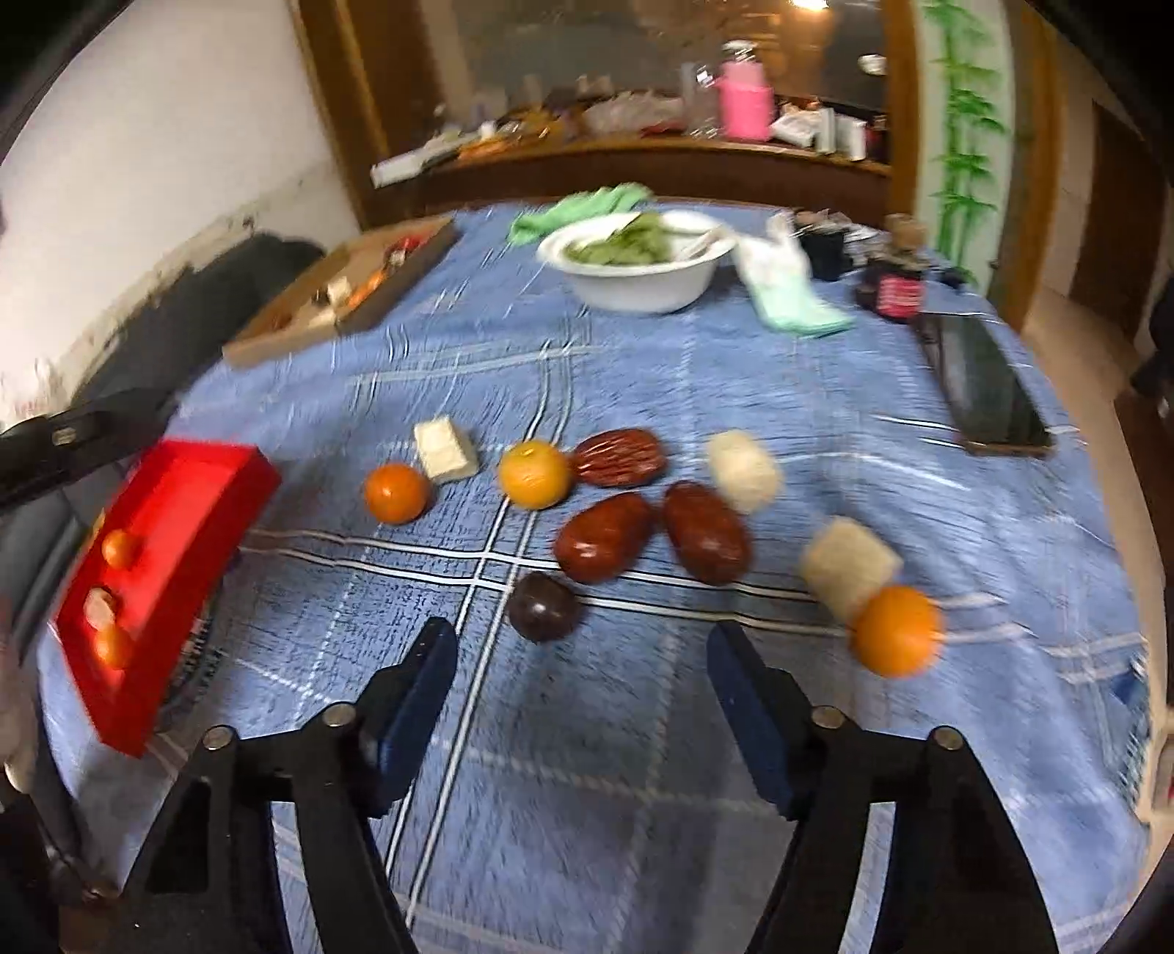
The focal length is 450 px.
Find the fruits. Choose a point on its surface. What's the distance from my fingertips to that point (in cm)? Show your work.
Where the fingertips would meet: at (584, 630), depth ≈ 12.9 cm
Fruits: at (624, 506), depth ≈ 17.8 cm
Forward = object depth − fingertip depth = 17.8 − 12.9 = 4.9 cm
Right of the fingertips ≈ 1.7 cm
Down from the fingertips ≈ -3.6 cm
Total distance = √(forward² + right² + down²) = √(4.9² + 1.7² + (-3.6)²) = 6.3 cm
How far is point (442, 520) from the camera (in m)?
0.220
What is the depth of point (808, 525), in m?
0.184
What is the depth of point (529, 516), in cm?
21.2
